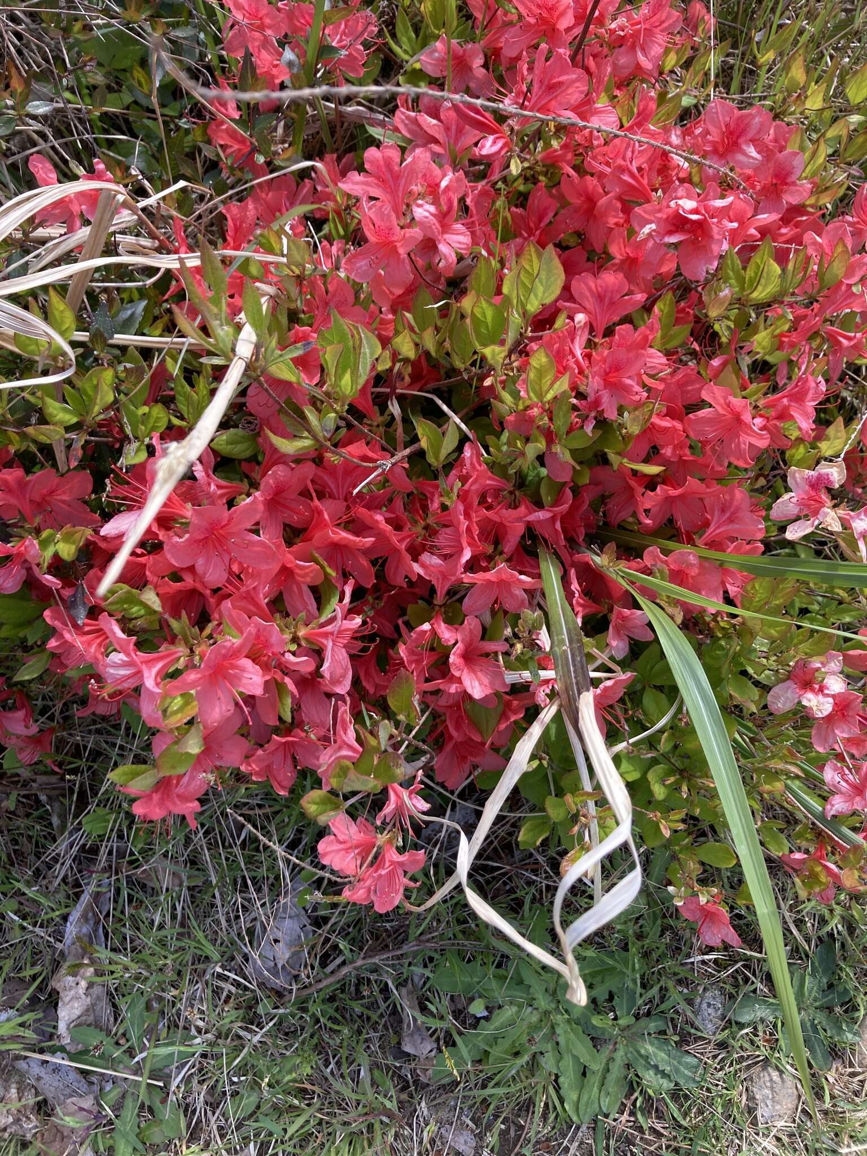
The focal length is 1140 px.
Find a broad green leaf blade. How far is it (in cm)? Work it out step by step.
Pixel: (735, 817)
Edges: (634, 591), (814, 1118)
Span in the image = √((814 − 634)² + (1118 − 591)²) = 557 px
Actual span ≈ 26.5 cm
Distance = focal length × actual span / span in the image = 1140 × 26.5 / 557 = 54.2 cm
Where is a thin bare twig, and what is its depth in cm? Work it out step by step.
Pixel: (454, 99)
Edges: (196, 89), (745, 186)
Span in the image = √((745 − 196)² + (186 − 89)²) = 558 px
Actual span ≈ 23.0 cm
Distance = focal length × actual span / span in the image = 1140 × 23.0 / 558 = 47.0 cm
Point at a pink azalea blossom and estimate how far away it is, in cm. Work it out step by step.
Pixel: (221, 542)
Edges: (165, 552), (271, 542)
Span in the image = √((271 − 165)² + (552 − 542)²) = 106 px
Actual span ≈ 4.8 cm
Distance = focal length × actual span / span in the image = 1140 × 4.8 / 106 = 51.6 cm
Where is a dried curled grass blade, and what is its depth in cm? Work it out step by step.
Pixel: (601, 764)
Edges: (542, 549), (584, 1000)
Span in the image = √((584 − 542)² + (1000 − 549)²) = 453 px
Actual span ≈ 21.4 cm
Distance = focal length × actual span / span in the image = 1140 × 21.4 / 453 = 53.9 cm
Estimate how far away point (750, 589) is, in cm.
61.4
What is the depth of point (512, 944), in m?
0.801
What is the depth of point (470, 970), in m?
0.803
